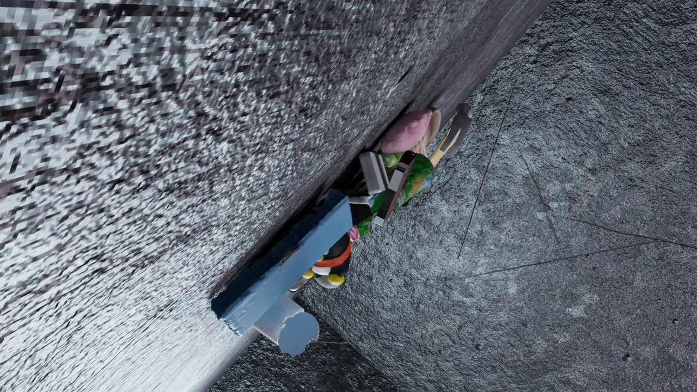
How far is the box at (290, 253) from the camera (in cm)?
71.7
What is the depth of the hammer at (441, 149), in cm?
122.4
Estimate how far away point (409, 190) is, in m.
0.953
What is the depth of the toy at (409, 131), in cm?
82.6
